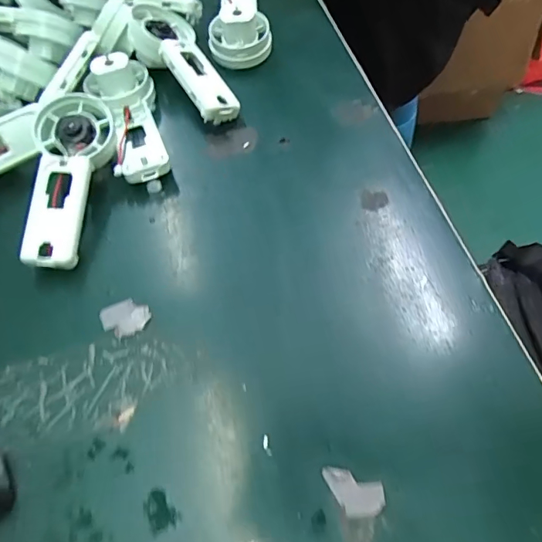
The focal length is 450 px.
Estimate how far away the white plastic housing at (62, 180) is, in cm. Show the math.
Edge pixels: (79, 92), (59, 269)
Real size ≈ 9.3 cm
Size in pixels = √((79 - 59)² + (269 - 92)²) = 178 px
Distance = focal length · real size / size in pixels = 450 · 9.3 / 178 = 23.5 cm
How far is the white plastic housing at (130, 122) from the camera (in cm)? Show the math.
Edge pixels: (107, 54), (153, 181)
Real size ≈ 7.7 cm
Size in pixels = √((153 - 107)² + (181 - 54)²) = 135 px
Distance = focal length · real size / size in pixels = 450 · 7.7 / 135 = 25.7 cm
